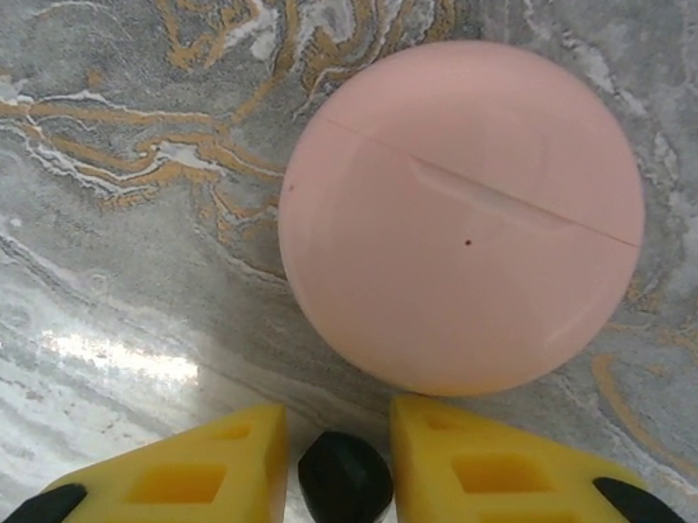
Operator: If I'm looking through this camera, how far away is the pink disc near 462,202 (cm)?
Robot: 6.7 cm
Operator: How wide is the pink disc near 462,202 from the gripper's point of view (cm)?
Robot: 4.7 cm
